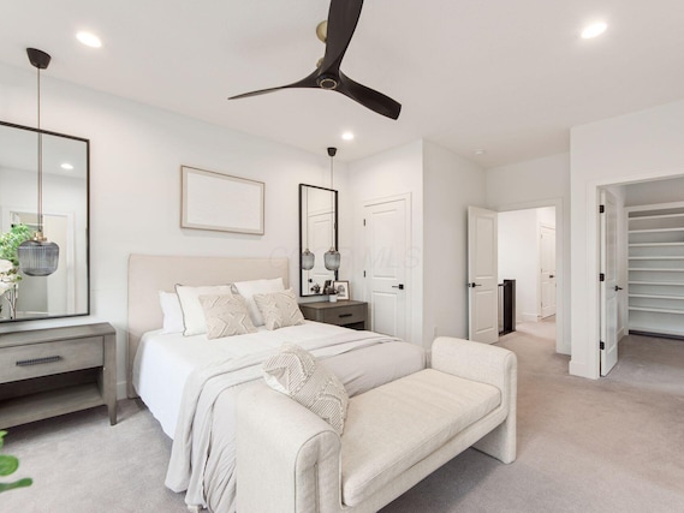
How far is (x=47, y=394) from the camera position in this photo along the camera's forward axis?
99.7 inches

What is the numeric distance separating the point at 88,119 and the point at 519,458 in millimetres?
4014

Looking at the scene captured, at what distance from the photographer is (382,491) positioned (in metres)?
1.36

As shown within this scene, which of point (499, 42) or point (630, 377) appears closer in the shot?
point (499, 42)

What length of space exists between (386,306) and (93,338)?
2987 millimetres

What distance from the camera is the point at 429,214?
4026 mm

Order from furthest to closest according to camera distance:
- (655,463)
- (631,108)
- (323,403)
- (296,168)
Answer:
(296,168), (631,108), (655,463), (323,403)

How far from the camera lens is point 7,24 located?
2095mm

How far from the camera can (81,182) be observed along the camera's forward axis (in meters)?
2.75

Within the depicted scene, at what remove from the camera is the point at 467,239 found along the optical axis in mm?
4565

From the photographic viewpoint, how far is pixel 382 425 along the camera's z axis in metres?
1.54

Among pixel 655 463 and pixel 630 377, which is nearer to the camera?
pixel 655 463

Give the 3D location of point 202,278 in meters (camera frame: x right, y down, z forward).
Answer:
(-1.36, 0.21, 3.34)

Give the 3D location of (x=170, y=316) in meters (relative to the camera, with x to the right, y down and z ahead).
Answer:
(-1.44, 0.50, 2.87)

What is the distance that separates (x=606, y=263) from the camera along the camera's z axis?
3.54 metres

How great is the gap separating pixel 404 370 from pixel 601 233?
2.71m

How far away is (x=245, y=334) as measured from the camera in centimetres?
278

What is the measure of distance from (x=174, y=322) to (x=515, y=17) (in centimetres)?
322

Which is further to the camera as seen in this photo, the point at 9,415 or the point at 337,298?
the point at 337,298

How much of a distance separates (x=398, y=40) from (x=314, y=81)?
2.21 feet

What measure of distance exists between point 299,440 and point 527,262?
22.6 feet

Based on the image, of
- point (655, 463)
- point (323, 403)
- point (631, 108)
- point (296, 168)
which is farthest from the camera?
point (296, 168)

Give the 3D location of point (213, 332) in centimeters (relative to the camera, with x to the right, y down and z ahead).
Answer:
(-99, 58, 264)
